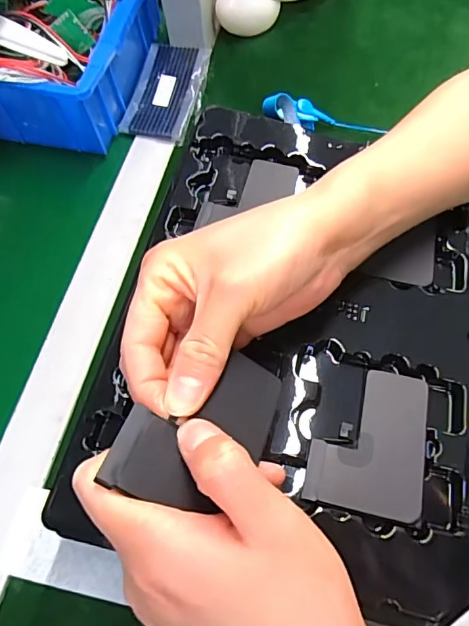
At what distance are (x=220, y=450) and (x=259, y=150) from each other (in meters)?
0.233

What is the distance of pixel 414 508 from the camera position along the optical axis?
24.6cm

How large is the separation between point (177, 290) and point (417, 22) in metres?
0.469

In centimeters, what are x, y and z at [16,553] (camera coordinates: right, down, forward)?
(-13.8, 15.2, 32.8)

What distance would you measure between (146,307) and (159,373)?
0.100 feet

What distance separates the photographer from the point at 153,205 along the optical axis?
419 millimetres

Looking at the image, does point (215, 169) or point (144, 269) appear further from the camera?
point (215, 169)

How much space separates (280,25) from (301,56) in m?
0.051

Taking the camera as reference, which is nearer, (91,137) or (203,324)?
(203,324)

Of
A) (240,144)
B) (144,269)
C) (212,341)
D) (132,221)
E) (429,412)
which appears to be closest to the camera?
(212,341)

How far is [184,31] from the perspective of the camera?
1.503 feet

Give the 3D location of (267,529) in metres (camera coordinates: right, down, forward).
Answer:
(0.012, 0.075, 0.173)

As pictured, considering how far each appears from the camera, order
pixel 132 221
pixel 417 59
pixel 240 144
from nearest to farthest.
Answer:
pixel 240 144 → pixel 132 221 → pixel 417 59

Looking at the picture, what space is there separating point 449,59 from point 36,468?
1.748 feet

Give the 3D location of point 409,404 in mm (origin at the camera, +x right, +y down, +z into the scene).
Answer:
(100, 52, 270)

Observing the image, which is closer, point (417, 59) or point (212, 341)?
point (212, 341)

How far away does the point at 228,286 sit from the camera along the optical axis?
0.206 meters

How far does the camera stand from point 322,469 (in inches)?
10.20

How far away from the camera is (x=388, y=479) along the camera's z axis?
0.253 metres

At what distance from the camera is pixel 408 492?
0.249 m

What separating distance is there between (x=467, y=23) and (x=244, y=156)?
1.129 feet

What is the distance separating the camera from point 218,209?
1.065 ft

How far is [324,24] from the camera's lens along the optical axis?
0.496 metres
